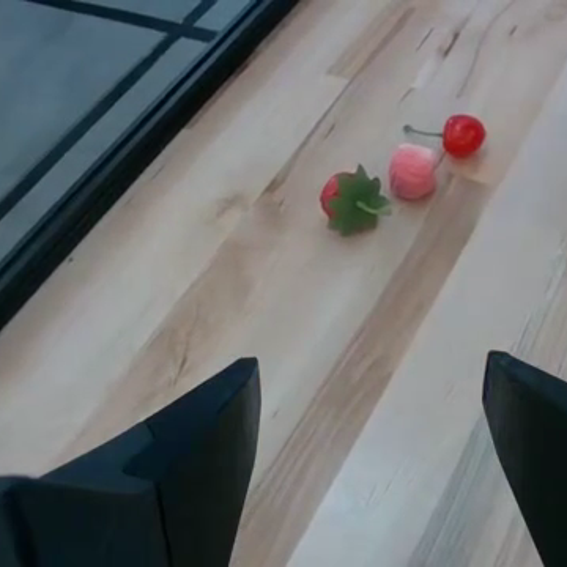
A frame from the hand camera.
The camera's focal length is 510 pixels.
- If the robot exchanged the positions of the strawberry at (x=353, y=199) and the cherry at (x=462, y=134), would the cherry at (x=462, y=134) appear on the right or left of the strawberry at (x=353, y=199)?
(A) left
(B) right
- (A) left
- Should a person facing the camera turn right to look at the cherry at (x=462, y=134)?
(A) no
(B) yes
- (A) no
